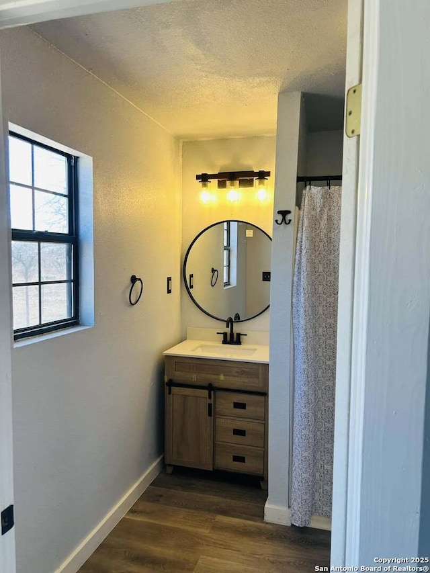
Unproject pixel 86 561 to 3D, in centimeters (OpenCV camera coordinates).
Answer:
(-66, 141, 199)

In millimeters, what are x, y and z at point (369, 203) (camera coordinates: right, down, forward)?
(233, -125, 586)

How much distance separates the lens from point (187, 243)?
3.29 meters

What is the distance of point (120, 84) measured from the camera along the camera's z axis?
6.88 feet

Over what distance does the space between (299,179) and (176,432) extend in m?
1.94

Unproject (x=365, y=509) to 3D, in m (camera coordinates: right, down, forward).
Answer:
(0.23, 0.34, 0.60)

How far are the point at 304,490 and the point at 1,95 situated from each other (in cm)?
235

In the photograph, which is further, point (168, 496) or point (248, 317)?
point (248, 317)

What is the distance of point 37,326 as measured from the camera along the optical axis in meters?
1.77

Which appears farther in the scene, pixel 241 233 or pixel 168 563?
pixel 241 233

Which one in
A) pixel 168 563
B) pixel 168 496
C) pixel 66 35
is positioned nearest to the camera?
pixel 66 35

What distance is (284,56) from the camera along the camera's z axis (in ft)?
5.93

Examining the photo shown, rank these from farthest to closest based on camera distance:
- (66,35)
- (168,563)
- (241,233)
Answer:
(241,233), (168,563), (66,35)

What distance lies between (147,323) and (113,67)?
1533mm

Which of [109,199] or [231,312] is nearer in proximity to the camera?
[109,199]

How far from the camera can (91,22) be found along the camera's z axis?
4.97ft

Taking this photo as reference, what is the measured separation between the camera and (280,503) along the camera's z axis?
2.35m

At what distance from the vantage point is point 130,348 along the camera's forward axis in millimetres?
2445

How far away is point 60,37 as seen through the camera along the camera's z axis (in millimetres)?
1614

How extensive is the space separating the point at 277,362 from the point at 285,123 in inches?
55.6

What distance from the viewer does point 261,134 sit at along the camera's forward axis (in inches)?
118

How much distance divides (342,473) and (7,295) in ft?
2.76

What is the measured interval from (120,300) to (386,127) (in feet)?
6.37
